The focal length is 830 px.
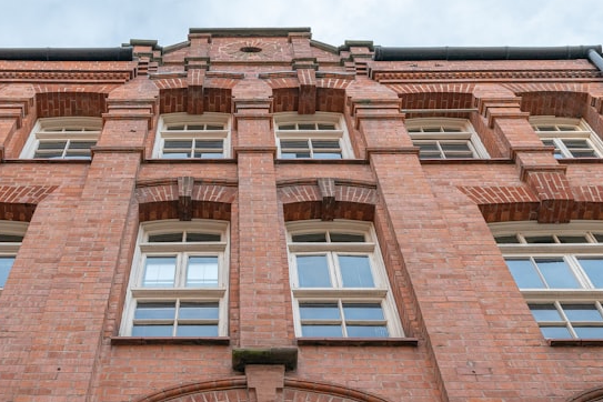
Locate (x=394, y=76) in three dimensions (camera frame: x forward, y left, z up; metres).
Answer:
(17.24, -1.92, 2.59)

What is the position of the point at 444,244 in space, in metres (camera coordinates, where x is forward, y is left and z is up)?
(10.85, -1.84, -0.56)

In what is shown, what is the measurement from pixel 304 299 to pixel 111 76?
8259mm

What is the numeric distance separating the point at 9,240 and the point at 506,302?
23.3 feet

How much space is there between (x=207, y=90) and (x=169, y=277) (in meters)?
5.92

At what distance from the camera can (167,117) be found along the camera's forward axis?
53.2 feet

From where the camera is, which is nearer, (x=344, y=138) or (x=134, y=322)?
(x=134, y=322)

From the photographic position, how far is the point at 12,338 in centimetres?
922

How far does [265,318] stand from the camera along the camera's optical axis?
9.56 metres

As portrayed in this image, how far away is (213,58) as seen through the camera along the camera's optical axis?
59.1 feet

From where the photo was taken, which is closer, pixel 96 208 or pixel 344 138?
pixel 96 208

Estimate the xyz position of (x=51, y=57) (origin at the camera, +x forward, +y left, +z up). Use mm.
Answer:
(17639, 5357, 3083)

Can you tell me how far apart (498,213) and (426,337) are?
3925 millimetres

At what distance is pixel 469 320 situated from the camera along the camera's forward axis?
9.45 metres

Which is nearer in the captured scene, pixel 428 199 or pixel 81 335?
pixel 81 335

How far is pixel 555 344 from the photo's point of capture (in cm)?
934

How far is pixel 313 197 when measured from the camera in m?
12.4

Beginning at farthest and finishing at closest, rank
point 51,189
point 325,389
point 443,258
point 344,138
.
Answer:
point 344,138
point 51,189
point 443,258
point 325,389

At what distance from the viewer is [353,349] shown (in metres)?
9.25

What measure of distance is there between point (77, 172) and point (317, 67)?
20.0ft

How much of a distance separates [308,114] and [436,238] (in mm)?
6141

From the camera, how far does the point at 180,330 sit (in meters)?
10.1

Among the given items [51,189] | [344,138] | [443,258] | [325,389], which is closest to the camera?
[325,389]
